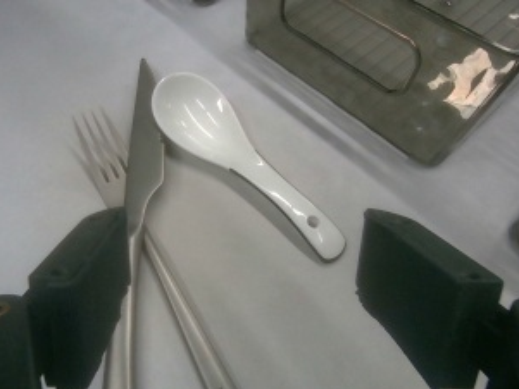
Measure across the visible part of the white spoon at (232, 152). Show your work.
Physical span ≈ 13.3 cm
Endpoints: (161, 81), (335, 255)
Span in the image = √((335 - 161)² + (255 - 81)²) = 246 px
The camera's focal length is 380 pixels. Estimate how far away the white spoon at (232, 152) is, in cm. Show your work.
Distance = focal length × physical span / span in the image = 380 × 13.3 / 246 = 20.5 cm
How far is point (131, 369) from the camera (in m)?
0.160
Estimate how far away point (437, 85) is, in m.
0.166
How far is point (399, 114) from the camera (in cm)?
19.3
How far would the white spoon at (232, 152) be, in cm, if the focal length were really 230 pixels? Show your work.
Distance = focal length × physical span / span in the image = 230 × 13.3 / 246 = 12.4 cm
